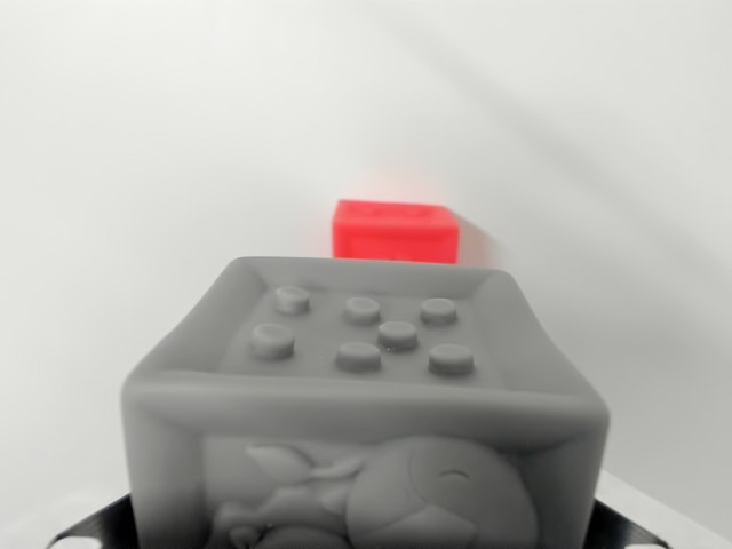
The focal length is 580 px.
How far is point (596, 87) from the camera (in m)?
0.272
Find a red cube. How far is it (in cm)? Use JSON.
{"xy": [397, 231], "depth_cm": 24.0}
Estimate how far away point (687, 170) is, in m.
0.284
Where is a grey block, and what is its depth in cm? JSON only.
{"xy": [387, 405], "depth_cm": 6.8}
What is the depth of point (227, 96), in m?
0.273
